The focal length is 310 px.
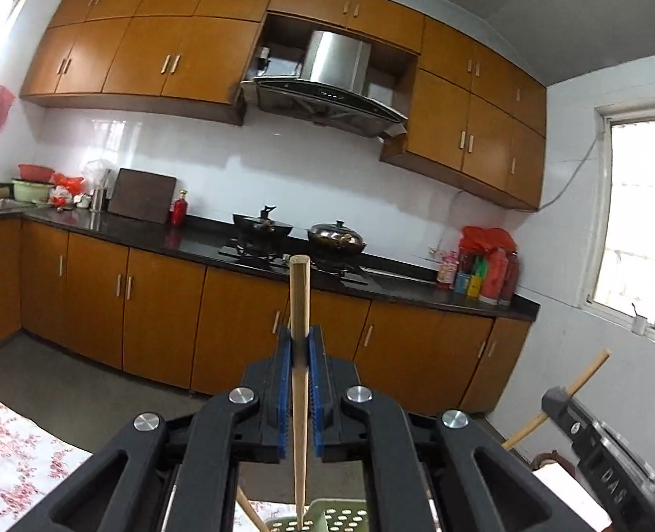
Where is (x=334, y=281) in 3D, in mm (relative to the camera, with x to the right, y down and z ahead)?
(32, 72, 1392)

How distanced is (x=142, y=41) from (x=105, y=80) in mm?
301

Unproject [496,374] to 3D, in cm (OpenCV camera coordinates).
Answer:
(107.0, 68.0, 164.0)

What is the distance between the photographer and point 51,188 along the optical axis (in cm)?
130.4

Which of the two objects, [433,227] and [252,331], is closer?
[252,331]

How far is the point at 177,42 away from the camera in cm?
115.6

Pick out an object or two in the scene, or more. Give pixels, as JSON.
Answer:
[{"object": "wooden chopstick", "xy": [300, 382]}]

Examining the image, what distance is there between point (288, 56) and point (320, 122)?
515 millimetres

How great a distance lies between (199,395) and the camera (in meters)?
1.374

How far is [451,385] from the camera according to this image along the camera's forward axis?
1585 mm

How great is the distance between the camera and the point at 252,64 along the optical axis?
133.2 cm

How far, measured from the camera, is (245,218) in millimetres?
1402

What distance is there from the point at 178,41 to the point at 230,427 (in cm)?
179.6

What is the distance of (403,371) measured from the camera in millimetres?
1501

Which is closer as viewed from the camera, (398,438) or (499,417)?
(398,438)

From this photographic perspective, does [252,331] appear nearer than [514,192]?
Yes

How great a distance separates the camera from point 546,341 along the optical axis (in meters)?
1.481

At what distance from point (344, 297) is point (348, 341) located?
220mm
